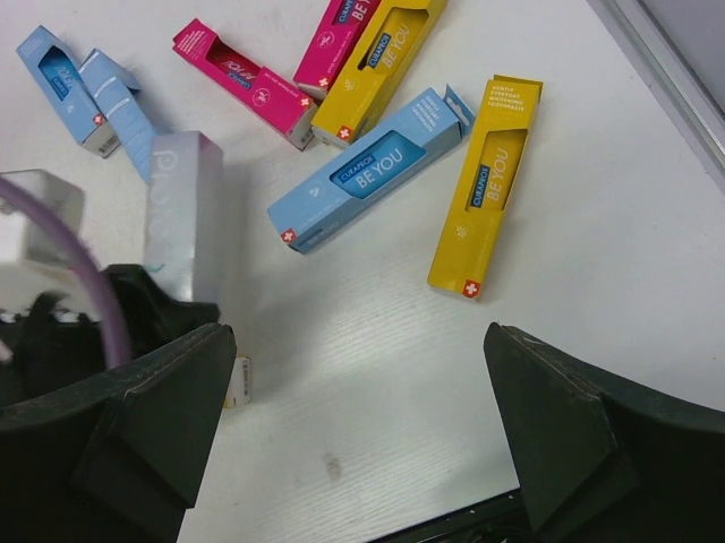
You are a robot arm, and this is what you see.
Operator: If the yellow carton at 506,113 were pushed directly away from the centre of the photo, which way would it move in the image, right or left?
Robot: right
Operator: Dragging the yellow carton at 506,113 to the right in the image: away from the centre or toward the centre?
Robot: away from the centre
